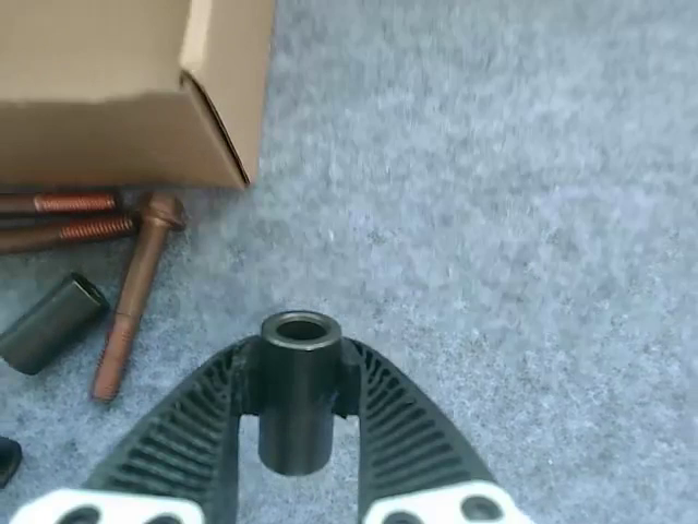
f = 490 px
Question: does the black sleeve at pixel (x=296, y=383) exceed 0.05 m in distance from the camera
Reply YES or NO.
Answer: YES

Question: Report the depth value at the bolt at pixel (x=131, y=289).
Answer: 0.173 m or so.

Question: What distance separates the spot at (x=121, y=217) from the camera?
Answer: Estimated at 0.183 m.

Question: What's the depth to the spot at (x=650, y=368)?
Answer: Approximately 0.163 m.

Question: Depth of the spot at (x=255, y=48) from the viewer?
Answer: 0.186 m from the camera.

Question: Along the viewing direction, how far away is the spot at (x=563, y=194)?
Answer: Depth: 0.184 m.

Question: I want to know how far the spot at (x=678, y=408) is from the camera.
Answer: About 0.159 m.

